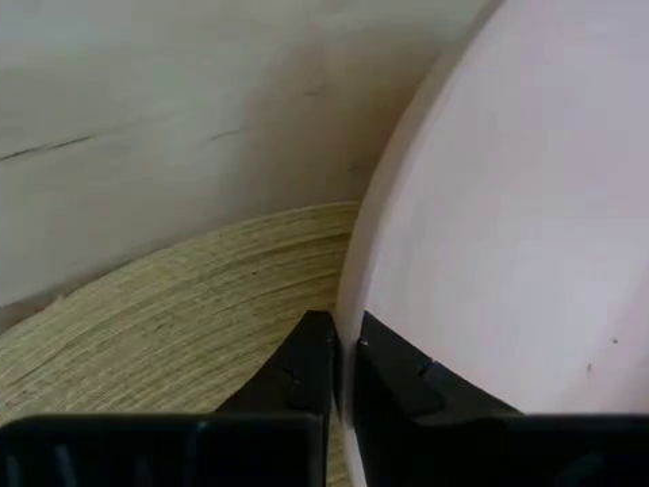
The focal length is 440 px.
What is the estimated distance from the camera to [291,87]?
10.6cm

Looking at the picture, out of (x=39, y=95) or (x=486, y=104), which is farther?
(x=486, y=104)

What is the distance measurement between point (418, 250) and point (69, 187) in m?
0.086

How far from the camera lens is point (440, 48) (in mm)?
128

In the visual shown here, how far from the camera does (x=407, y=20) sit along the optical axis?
0.120 metres

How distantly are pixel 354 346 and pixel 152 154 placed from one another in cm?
5.9

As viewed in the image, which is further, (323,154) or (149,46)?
(323,154)

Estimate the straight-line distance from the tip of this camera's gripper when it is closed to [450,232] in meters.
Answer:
0.041

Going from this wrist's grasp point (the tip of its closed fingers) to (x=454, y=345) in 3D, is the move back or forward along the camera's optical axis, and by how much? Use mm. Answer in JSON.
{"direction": "forward", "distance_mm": 27}

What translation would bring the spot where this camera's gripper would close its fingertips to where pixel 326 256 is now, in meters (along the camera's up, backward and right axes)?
(0.016, -0.010, -0.004)

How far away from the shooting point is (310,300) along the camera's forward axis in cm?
12.0

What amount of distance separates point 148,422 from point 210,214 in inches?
2.81

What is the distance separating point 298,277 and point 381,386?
0.157ft

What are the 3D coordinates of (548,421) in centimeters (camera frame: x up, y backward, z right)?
(-1.5, -3.7, 1.9)

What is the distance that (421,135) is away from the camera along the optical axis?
0.356 feet

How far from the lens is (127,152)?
90mm

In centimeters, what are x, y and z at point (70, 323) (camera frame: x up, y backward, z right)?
(-1.7, -8.9, -5.4)

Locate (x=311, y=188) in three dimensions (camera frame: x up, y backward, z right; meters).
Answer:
(0.014, -0.114, -0.003)

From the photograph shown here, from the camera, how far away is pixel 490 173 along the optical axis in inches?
4.87

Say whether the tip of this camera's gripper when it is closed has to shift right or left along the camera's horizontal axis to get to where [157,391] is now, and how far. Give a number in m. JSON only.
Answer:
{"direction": "left", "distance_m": 0.044}

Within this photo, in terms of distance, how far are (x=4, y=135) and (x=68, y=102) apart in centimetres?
1.3

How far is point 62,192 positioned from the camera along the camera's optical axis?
8.5 centimetres

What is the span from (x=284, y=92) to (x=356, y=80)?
0.021 meters

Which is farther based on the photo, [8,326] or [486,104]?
[486,104]

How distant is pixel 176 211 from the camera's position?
9.7 centimetres
